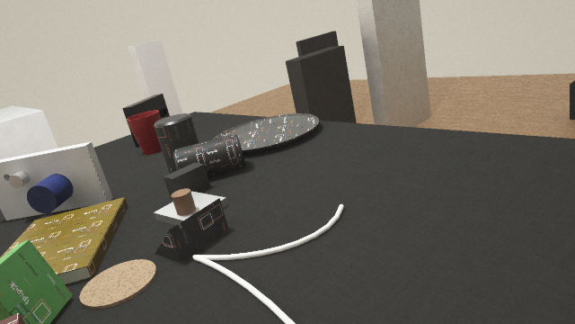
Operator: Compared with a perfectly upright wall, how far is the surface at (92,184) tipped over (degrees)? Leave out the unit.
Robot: 0
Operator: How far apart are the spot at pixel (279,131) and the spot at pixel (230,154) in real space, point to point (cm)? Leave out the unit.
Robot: 23.3
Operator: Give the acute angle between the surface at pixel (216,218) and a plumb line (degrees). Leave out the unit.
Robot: 0
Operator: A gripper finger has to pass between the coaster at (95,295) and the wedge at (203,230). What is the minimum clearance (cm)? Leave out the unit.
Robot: 1.7
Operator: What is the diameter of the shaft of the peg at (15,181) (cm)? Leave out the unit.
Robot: 2.5
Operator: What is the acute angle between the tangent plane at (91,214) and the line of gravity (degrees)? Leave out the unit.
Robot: 90
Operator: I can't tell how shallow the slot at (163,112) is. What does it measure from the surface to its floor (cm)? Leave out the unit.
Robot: 1.1
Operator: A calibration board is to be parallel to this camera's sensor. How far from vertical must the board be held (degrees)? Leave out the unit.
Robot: 19
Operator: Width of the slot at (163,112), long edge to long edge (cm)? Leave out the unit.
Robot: 2.0
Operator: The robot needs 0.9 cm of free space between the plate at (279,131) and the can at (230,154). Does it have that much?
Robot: Yes
